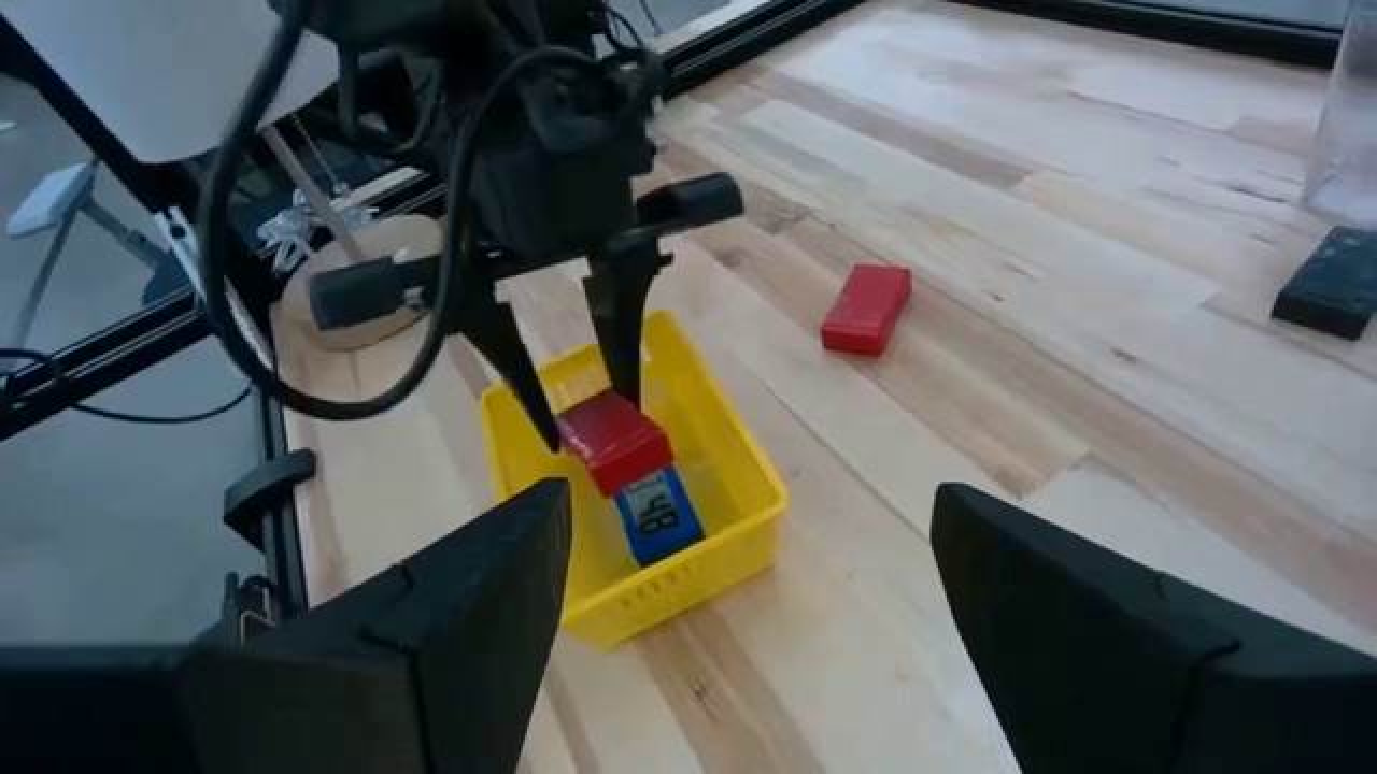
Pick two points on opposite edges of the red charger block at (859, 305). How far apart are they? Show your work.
True size ~ 3.6 cm
Edges: (840, 296), (894, 321)
Size in pixels = sqrt((894 - 840)**2 + (321 - 296)**2) = 60 px
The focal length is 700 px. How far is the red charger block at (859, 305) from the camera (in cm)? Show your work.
Depth = focal length * true size / size in pixels = 700 * 3.6 / 60 = 42.0 cm
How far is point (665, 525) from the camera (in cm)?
32.3
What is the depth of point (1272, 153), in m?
0.428
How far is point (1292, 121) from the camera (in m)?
0.444
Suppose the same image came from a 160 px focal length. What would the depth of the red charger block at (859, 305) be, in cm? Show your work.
Depth = focal length * true size / size in pixels = 160 * 3.6 / 60 = 9.6 cm
